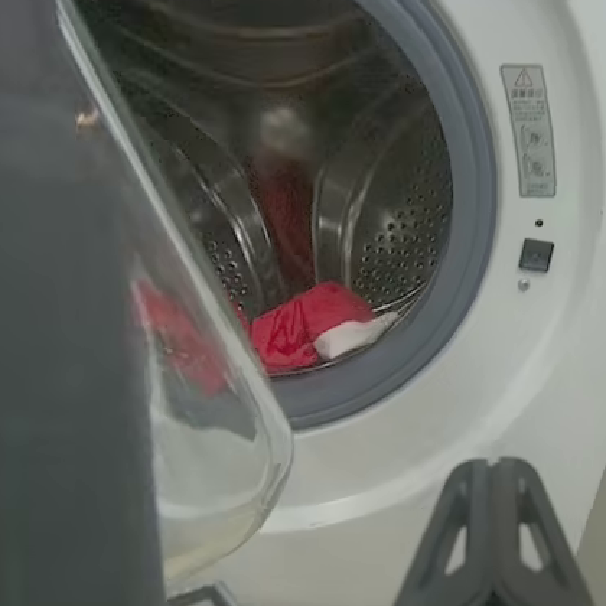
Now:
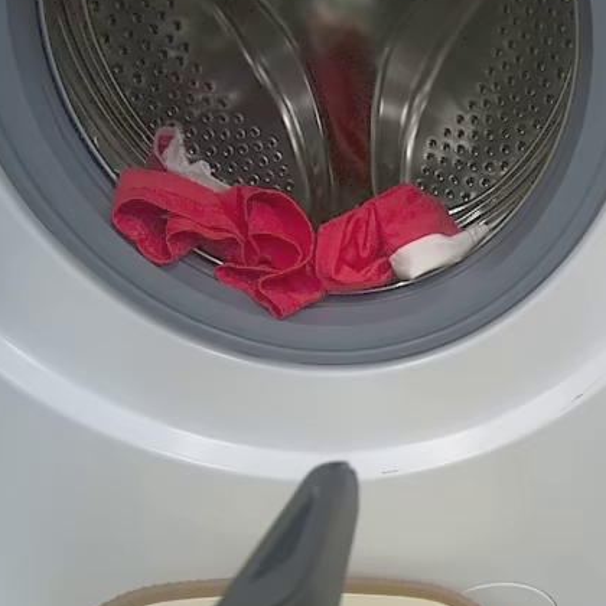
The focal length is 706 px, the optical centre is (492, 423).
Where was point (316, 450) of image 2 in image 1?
[256, 506]
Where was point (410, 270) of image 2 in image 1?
[330, 352]
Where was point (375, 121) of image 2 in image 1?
[316, 233]
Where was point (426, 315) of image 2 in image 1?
[342, 387]
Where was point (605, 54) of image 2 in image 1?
[461, 175]
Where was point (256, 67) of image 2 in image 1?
[210, 192]
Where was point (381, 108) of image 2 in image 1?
[320, 222]
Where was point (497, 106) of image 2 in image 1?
[423, 214]
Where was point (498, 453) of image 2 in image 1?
[411, 503]
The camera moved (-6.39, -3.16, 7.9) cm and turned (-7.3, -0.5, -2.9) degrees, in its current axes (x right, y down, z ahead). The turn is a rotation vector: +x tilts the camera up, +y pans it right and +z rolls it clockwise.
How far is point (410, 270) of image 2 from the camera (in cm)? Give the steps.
In image 1: (330, 352)
Lens distortion: small
Corrected for the turn = (330, 352) rotated by (7.3, 0.5, 2.9) degrees = (339, 252)
Parallax in x = 339 - 410 = -71 px
Pixels from centre = 339 - 492 = -153 px
Depth = (focal length * move right - pixels from centre * move ahead) / parallax = (706 * (-6.39) - (-153) * 7.9) / (-71) = (-4511.34 - (-1208.7)) / (-71) = -3302.64 / (-71) = 46.5 cm
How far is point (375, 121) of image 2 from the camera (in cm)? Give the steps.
In image 1: (316, 233)
Lens distortion: small
Corrected for the turn = (316, 233) rotated by (7.3, 0.5, 2.9) degrees = (327, 124)
Parallax in x = 327 - 375 = -48 px
Pixels from centre = 327 - 492 = -165 px
Depth = (focal length * move right - pixels from centre * move ahead) / parallax = (706 * (-6.39) - (-165) * 7.9) / (-48) = (-4511.34 - (-1303.5)) / (-48) = -3207.84 / (-48) = 66.8 cm
